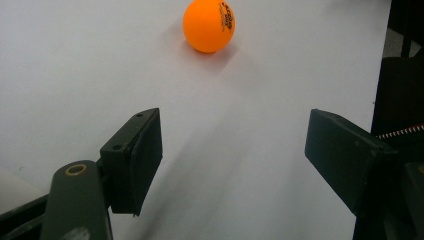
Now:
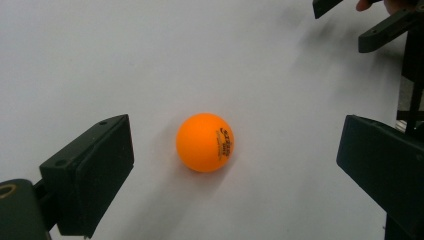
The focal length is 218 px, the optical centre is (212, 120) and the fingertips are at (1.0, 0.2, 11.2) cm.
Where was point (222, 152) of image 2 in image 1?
[225, 23]
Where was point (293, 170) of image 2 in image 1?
[290, 59]
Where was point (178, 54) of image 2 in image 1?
out of view
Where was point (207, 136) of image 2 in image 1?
[211, 9]
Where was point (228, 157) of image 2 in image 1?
[230, 33]
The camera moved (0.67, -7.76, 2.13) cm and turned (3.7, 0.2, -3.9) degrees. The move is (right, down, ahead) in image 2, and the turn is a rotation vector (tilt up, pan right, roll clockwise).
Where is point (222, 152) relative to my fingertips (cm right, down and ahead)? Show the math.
In image 1: (225, 23)
Lens distortion: small
With the camera's turn undone = (225, 23) rotated by (-3.7, -0.2, 3.9) degrees = (230, 40)
Disparity in y = 40 - 152 = -112 px
Pixels from centre = 40 - 120 = -80 px
Depth = (focal length × move down - pixels from centre × move ahead) / disparity = (218 × (-7.76) - (-80) × 2.13) / (-112) = (-1691.68 - (-170.4)) / (-112) = -1521.28 / (-112) = 13.6 cm
Right of the camera = (x - centre x) × depth / focal length = (222 - 212) × 13.6 / 218 = 0.6 cm
Down from the camera = (y - centre y) × depth / focal length = (152 - 120) × 13.6 / 218 = 2.0 cm
Offset = (right, down, depth) - fingertips = (0.6, 2.0, 13.6) - (1.0, 0.2, 11.2) = (-0.4, 1.8, 2.4) cm
Would closing now pinch that exact spot? no
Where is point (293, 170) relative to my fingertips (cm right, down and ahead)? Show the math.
In image 1: (290, 59)
Lens distortion: small
With the camera's turn undone = (290, 59) rotated by (-3.7, -0.2, 3.9) degrees = (291, 79)
Disparity in y = 79 - 170 = -91 px
Pixels from centre = 79 - 120 = -41 px
Depth = (focal length × move down - pixels from centre × move ahead) / disparity = (218 × (-7.76) - (-41) × 2.13) / (-91) = (-1691.68 - (-87.33)) / (-91) = -1604.35 / (-91) = 17.6 cm
Right of the camera = (x - centre x) × depth / focal length = (293 - 212) × 17.6 / 218 = 6.5 cm
Down from the camera = (y - centre y) × depth / focal length = (170 - 120) × 17.6 / 218 = 4.0 cm
Offset = (right, down, depth) - fingertips = (6.5, 4.0, 17.6) - (1.0, 0.2, 11.2) = (5.5, 3.8, 6.4) cm
Would closing now pinch that exact spot? no
